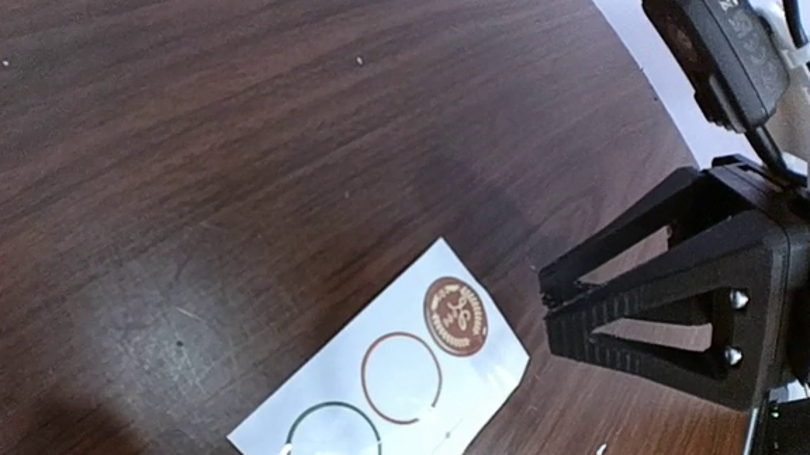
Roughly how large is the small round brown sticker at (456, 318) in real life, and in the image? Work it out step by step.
Actual size: about 3.2 cm
Edges: (443, 278), (468, 354)
Size in pixels = sqrt((468 - 443)^2 + (354 - 278)^2) = 80 px
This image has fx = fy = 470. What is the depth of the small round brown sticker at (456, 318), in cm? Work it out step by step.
Depth = focal length * actual size / size in pixels = 470 * 3.2 / 80 = 18.8 cm
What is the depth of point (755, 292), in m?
0.110
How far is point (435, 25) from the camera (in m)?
0.242
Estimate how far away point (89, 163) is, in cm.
12.6
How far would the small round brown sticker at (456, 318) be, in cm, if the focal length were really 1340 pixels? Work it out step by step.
Depth = focal length * actual size / size in pixels = 1340 * 3.2 / 80 = 53.6 cm
